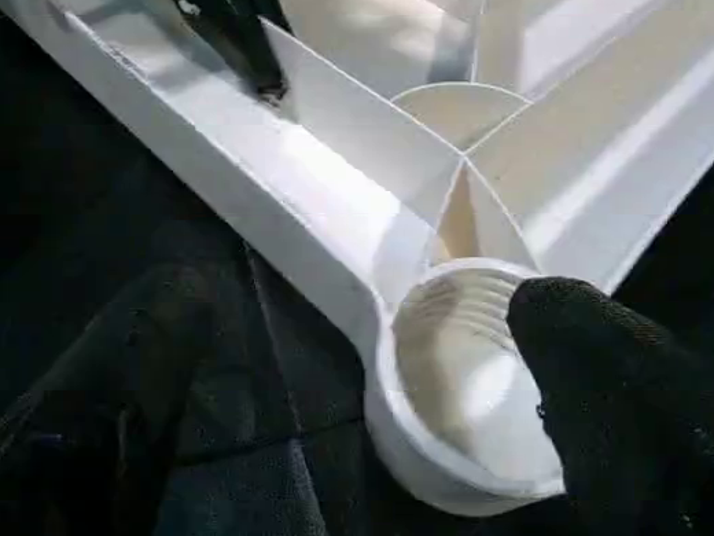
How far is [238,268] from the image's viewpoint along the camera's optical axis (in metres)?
0.194

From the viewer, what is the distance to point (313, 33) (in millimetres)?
265

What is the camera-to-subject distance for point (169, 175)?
212 mm

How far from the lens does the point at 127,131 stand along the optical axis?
22.0cm

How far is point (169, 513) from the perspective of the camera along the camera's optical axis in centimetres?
14.6

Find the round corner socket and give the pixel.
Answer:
(464, 382)

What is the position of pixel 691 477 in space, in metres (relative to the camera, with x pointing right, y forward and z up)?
(0.035, 0.059, -0.022)

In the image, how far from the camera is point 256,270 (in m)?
0.195

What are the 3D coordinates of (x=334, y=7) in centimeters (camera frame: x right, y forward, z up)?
(-1.2, 28.0, 13.6)

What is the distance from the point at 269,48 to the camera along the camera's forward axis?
0.674 feet

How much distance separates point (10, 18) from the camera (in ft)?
0.784
